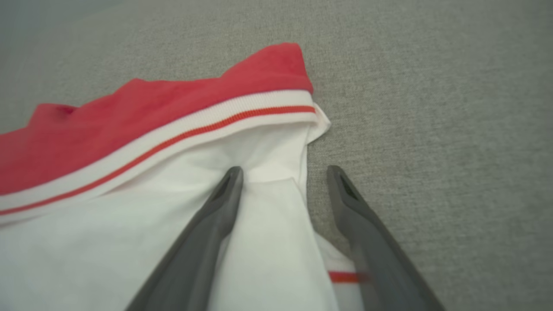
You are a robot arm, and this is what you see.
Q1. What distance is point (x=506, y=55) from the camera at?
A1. 115 millimeters

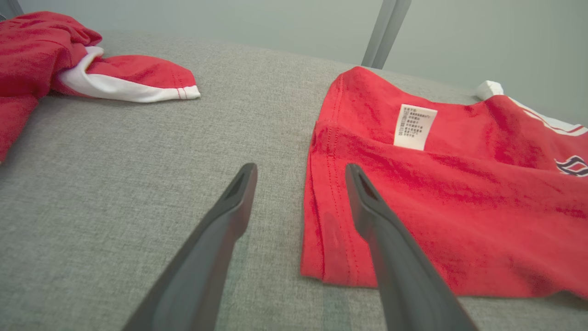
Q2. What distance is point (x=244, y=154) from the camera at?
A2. 157 millimeters

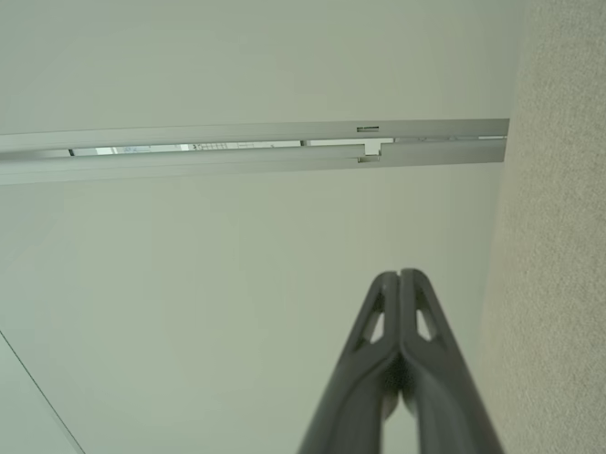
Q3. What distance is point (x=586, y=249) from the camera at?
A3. 220 millimeters

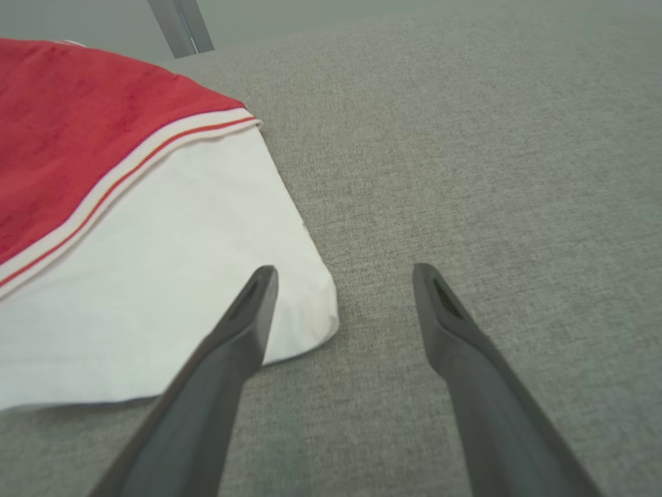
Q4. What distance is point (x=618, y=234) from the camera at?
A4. 123 millimeters

